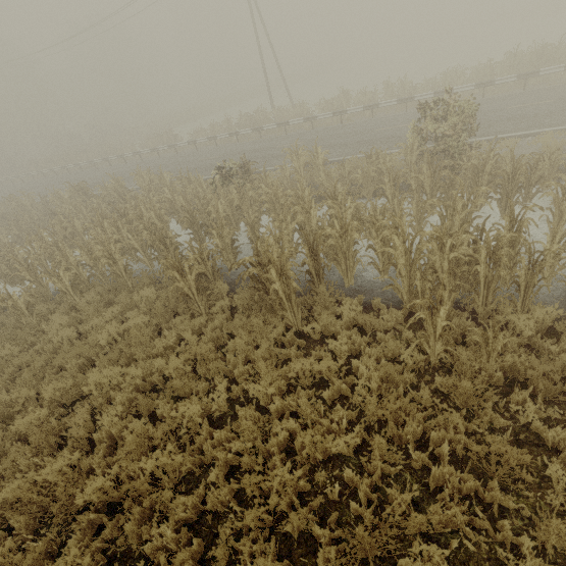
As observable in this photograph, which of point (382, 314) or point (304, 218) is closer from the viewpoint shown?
point (382, 314)

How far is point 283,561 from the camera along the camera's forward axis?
3963 mm

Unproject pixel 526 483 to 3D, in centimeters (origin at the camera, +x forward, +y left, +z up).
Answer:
(396, -298, -244)

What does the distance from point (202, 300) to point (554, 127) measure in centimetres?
1400

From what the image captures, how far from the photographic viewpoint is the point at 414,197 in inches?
393

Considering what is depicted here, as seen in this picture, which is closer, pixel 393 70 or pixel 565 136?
pixel 565 136

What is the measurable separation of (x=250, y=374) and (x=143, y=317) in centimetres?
356

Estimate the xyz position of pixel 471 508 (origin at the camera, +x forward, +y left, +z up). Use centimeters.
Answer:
(386, -224, -267)

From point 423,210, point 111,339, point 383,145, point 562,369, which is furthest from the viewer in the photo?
point 383,145

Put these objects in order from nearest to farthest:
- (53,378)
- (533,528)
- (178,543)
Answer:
(533,528)
(178,543)
(53,378)

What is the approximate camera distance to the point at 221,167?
41.2 ft

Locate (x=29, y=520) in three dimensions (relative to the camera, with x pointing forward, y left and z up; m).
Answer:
(4.99, 3.81, -3.56)

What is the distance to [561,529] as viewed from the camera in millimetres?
3437

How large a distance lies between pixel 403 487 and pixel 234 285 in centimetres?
638

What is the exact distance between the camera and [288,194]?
9.90 metres

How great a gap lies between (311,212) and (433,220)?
3977 mm

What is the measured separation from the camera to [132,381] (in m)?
6.57

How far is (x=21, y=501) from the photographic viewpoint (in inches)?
205

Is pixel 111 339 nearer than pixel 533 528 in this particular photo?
No

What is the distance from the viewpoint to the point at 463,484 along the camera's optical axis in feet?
12.7

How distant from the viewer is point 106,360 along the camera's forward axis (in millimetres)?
7038
